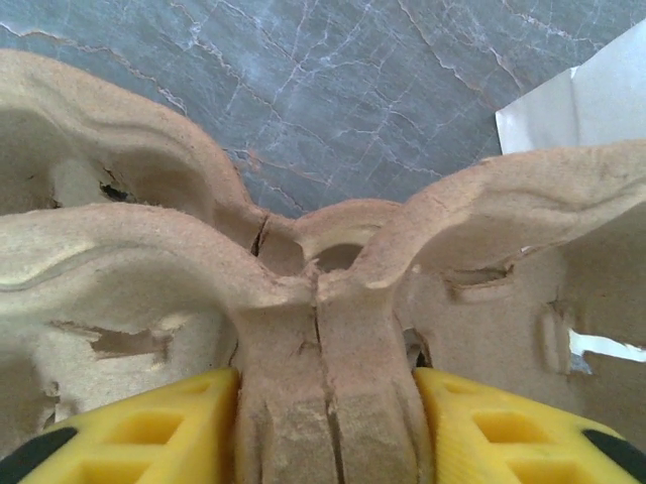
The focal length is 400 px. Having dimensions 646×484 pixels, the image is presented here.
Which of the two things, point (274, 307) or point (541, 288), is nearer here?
point (274, 307)

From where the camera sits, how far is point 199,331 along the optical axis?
0.105 meters

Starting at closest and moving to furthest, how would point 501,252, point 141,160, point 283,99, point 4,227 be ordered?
point 4,227
point 501,252
point 141,160
point 283,99

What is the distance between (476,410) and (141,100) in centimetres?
11.1

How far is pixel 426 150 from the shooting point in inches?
7.12

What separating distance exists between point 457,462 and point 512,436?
0.012m

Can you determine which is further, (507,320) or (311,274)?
(507,320)

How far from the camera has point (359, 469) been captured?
0.065 metres

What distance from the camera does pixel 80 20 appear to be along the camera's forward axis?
0.538 feet

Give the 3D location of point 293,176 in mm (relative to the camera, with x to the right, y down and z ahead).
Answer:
(-15, -27, 174)

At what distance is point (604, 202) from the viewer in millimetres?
80

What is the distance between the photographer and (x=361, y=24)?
177 millimetres

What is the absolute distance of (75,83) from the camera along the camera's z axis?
10.7cm

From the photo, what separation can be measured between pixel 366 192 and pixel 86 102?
11.1cm

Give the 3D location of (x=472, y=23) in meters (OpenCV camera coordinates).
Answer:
(0.068, -0.101, 0.183)

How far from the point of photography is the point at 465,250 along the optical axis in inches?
3.78
